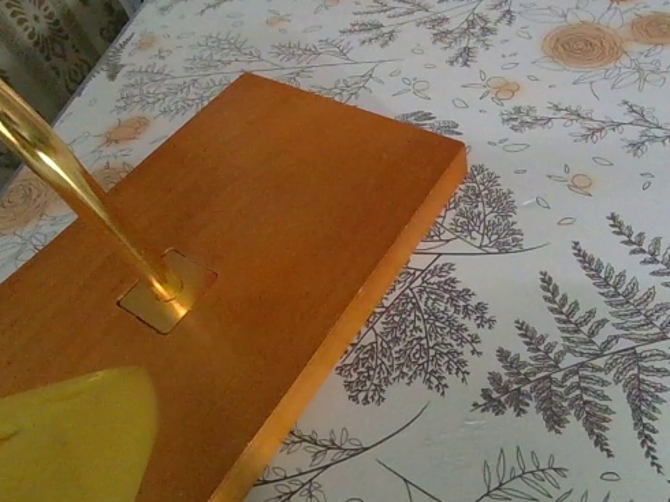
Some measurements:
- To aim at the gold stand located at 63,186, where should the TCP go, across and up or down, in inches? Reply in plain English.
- Move 3.7 in left and 0.5 in up to align with the gold stand located at 63,186.
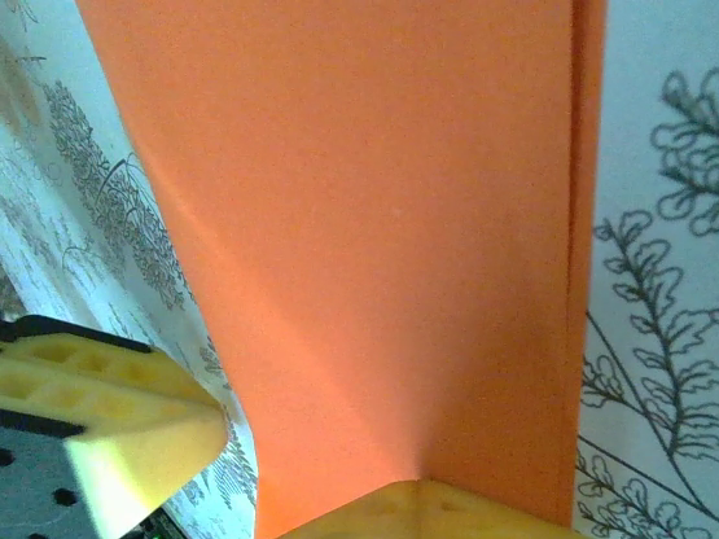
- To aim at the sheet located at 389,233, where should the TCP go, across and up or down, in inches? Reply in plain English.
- Move 0.2 in left and 2.1 in up to align with the sheet located at 389,233.
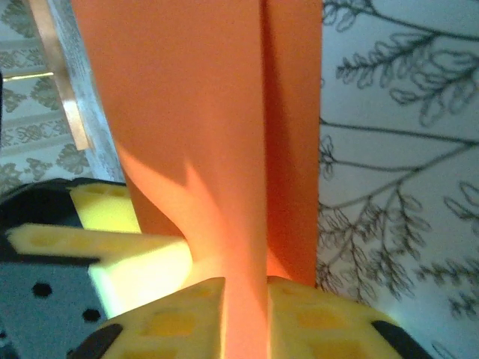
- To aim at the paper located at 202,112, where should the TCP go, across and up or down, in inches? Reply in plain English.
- Move 0.5 in left and 2.1 in up to align with the paper located at 202,112.
